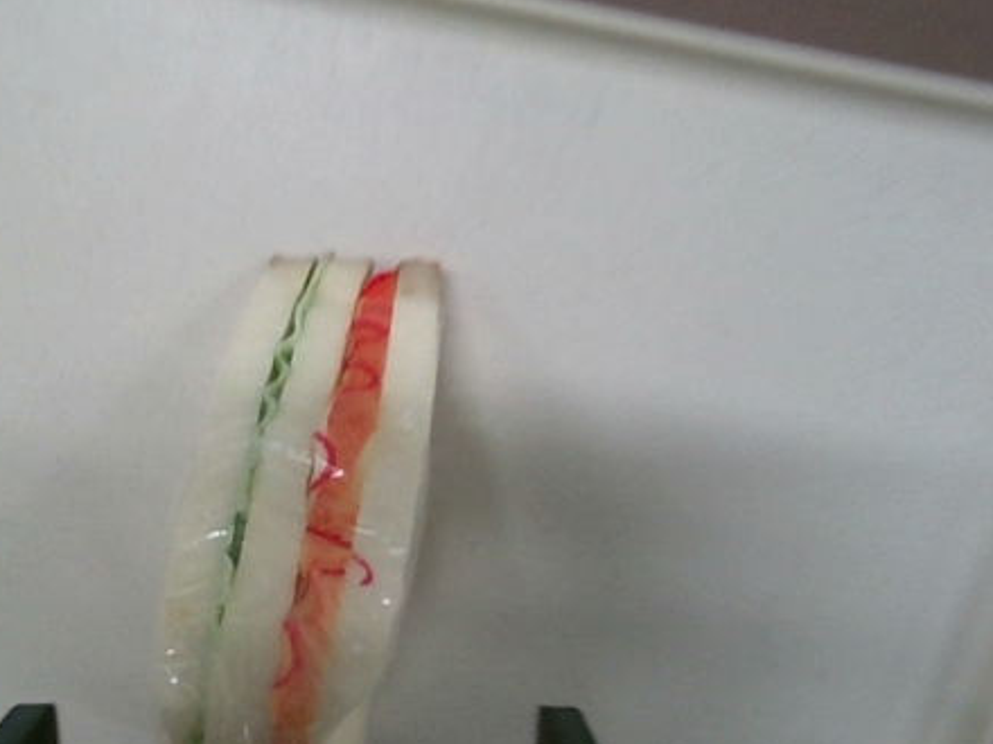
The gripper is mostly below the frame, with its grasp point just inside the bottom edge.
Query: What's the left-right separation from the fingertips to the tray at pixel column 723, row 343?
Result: Maybe 0.104 m to the right.
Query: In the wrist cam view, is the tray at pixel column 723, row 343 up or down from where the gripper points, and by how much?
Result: Target offset 0.067 m up.
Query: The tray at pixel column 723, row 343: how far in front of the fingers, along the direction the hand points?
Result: Approx. 0.074 m.
